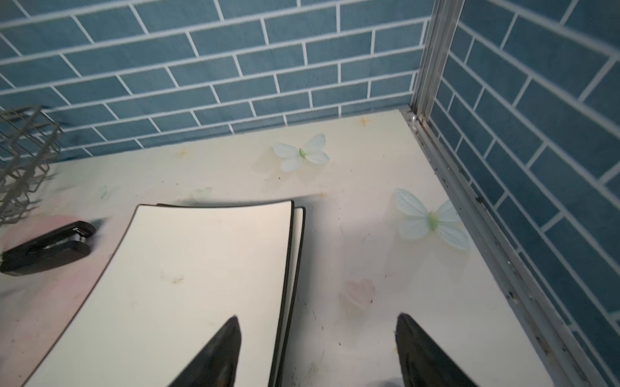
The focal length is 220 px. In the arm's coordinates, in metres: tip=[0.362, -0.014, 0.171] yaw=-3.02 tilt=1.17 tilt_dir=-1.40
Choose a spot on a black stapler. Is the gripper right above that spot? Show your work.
Black stapler: pixel (59, 247)
Where the gripper would land: (331, 366)
Gap right in the picture ≈ -0.386 m
Gap up in the picture ≈ 0.126 m
Picture right, in the arm's axes = (cos(yaw), sin(yaw)) = (cos(-3.02), sin(-3.02)) = (-0.993, -0.121)
Picture up, in the arm's axes = (-sin(yaw), cos(yaw)) = (0.121, -0.993)
Move = gap right × picture right + gap up × picture up = -0.386 × (-0.993, -0.121) + 0.126 × (0.121, -0.993) = (0.399, -0.078) m
Goal = tip + move = (0.362, -0.014) + (0.399, -0.078) = (0.761, -0.092) m
Distance to move = √(0.399² + (-0.078)²) = 0.407 m
Lined up (within 0.02 m)? 0.407 ≥ 0.02, so no
